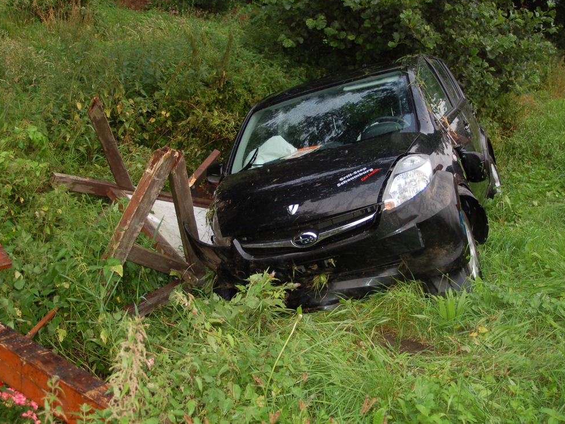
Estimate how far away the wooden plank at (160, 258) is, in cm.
369.1
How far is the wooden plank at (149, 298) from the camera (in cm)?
367.4
